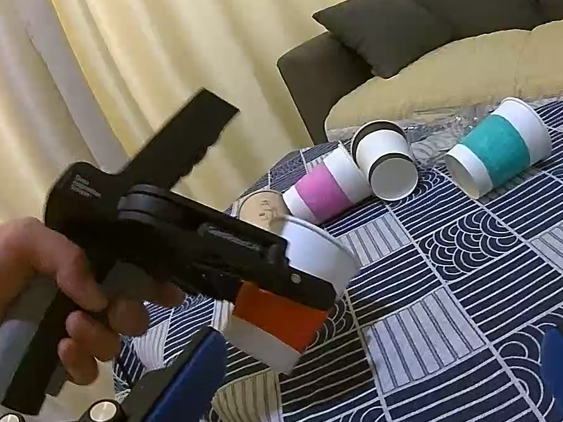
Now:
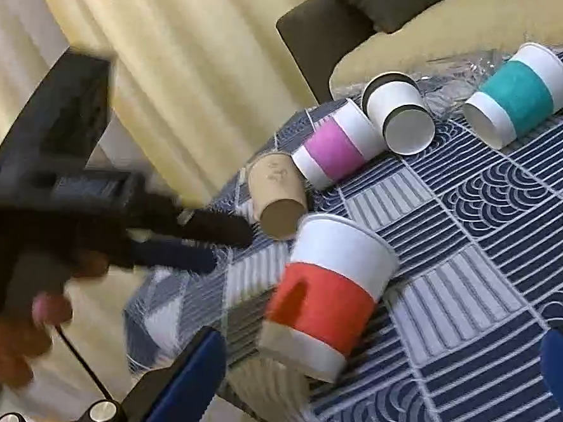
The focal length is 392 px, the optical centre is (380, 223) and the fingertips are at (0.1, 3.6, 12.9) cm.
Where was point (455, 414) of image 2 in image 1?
out of view
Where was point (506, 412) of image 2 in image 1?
out of view
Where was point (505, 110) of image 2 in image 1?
[483, 163]
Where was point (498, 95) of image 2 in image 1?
[477, 148]
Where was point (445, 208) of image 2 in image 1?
[421, 252]
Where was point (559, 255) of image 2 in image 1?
[522, 299]
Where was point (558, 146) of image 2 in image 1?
[532, 197]
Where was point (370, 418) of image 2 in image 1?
out of view
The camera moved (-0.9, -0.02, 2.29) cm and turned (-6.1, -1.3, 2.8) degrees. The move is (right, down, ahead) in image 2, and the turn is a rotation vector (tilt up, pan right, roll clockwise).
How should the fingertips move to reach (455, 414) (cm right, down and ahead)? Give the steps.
In image 1: out of view, so can't triangulate
Depth ≈ 18.0 cm
Right of the camera ≈ 3.8 cm
Down from the camera ≈ 9.7 cm
From the fingertips = (right, down, depth) - fingertips = (3.8, 9.7, 18.0) - (0.1, 3.6, 12.9) = (3.7, 6.1, 5.1) cm
Between the fingers? no
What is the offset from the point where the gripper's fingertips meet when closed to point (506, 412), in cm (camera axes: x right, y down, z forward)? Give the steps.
In image 1: out of view, so can't triangulate
Depth ≈ 16.9 cm
Right of the camera ≈ 6.2 cm
Down from the camera ≈ 9.2 cm
From the fingertips = (right, down, depth) - fingertips = (6.2, 9.2, 16.9) - (0.1, 3.6, 12.9) = (6.1, 5.6, 4.0) cm
Between the fingers? no
